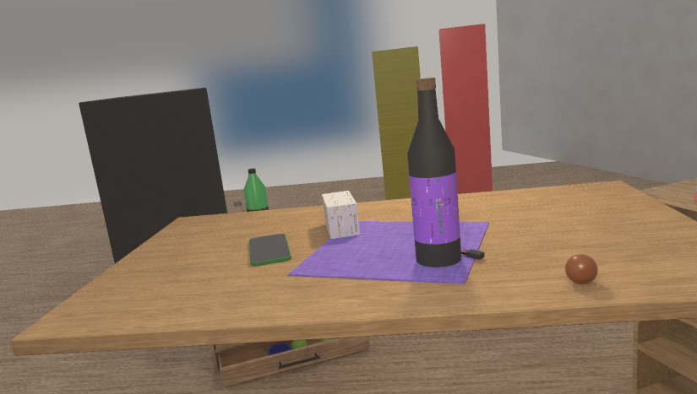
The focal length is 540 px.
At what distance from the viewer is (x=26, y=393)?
2.179 metres

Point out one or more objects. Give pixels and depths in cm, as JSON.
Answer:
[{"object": "box", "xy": [340, 214], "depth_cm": 107.4}, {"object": "ball", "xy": [581, 269], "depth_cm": 74.8}, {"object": "bottle", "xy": [433, 185], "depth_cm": 84.7}, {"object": "phone", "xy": [269, 250], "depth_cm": 104.2}]

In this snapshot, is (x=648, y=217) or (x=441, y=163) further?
(x=648, y=217)

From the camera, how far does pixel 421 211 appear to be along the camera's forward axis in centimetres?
86.7

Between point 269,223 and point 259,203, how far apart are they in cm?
89.9

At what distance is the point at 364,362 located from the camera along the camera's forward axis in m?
2.138

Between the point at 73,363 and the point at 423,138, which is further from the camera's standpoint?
the point at 73,363

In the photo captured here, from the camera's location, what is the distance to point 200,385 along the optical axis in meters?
2.098

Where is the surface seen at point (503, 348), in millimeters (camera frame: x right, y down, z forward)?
(610, 597, 2132)

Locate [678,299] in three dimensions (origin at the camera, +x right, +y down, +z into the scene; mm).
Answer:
(425, 132, 698)

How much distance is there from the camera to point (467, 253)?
906mm

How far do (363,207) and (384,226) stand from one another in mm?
189

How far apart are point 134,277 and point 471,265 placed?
0.608m

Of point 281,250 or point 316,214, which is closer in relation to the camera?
point 281,250

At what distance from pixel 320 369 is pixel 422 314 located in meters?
1.500

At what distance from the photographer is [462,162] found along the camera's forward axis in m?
2.342

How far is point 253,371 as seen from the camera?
6.793 ft

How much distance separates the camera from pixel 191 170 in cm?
282.5
